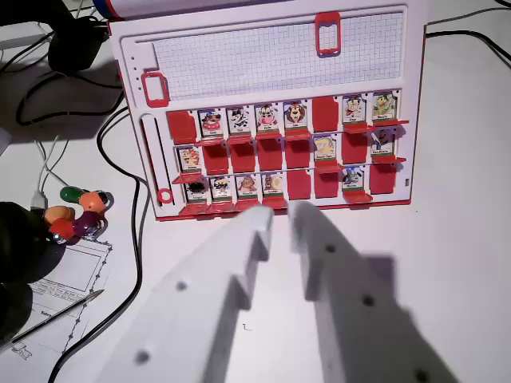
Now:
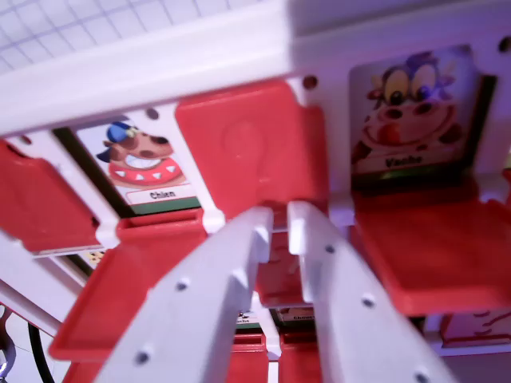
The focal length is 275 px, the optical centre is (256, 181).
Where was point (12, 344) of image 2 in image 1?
[106, 221]
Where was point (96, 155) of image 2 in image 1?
[201, 119]
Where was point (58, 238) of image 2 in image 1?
[185, 139]
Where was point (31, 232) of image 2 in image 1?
[178, 136]
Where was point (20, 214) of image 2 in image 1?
[179, 130]
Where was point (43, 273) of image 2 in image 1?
[171, 153]
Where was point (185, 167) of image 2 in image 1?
[222, 122]
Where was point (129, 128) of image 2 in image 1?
[212, 113]
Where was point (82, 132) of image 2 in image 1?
[201, 113]
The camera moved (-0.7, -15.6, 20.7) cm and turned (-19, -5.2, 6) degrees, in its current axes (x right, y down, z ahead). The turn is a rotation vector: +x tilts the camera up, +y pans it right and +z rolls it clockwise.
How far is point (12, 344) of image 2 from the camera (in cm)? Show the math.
Match in image 1: (106, 221)
Lens distortion: too large to triangulate
Depth ≈ 16.9 cm
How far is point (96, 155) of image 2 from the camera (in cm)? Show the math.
Match in image 1: (201, 119)
Lens distortion: small
Without the rotation = (201, 119) rotated by (19, 5.2, -6) degrees = (209, 19)
Disparity in y = 19 - 155 = -136 px
Pixels from centre = 19 - 181 = -162 px
Depth = (focal length × move down - pixels from centre × move ahead) / disparity = (275 × (-15.6) - (-162) × 20.7) / (-136) = (-4290 - (-3353.4)) / (-136) = -936.6 / (-136) = 6.9 cm
